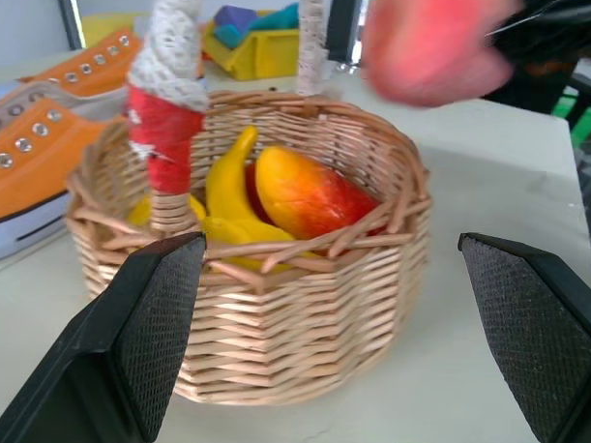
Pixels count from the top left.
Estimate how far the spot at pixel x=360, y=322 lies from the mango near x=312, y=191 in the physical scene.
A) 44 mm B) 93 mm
B) 93 mm

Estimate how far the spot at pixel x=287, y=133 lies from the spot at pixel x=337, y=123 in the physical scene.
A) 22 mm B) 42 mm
B) 42 mm

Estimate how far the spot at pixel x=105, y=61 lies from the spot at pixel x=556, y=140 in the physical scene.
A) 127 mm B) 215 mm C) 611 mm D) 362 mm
C) 611 mm

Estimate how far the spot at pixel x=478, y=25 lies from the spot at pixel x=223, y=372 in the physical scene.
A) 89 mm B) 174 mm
B) 174 mm

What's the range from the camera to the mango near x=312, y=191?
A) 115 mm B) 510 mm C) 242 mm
C) 242 mm

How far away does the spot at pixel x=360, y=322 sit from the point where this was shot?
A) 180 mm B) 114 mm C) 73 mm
A) 180 mm

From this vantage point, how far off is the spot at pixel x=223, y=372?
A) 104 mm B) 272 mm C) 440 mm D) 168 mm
D) 168 mm

